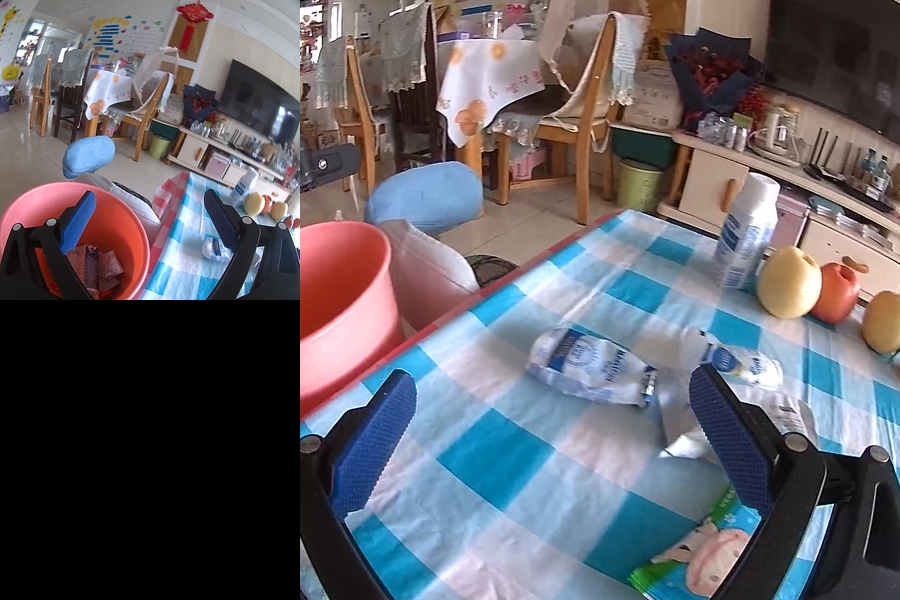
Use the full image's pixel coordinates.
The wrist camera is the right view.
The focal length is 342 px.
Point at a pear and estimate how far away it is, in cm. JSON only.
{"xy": [787, 282], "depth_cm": 30.0}
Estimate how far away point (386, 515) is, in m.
0.148
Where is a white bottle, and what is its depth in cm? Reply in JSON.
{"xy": [746, 235], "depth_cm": 32.5}
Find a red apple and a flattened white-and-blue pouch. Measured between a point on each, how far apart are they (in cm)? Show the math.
Red apple: pixel (835, 293), depth ≈ 29.5 cm
Flattened white-and-blue pouch: pixel (590, 362), depth ≈ 24.2 cm
Offset across the image ≈ 30.5 cm
Depth offset = 29.5 - 24.2 = 5.3 cm
Straight-line distance = √(offset across the image² + depth offset²) = √(30.5² + 5.3²) = 31.0 cm
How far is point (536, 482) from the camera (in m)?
0.182
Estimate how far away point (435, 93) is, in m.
1.146
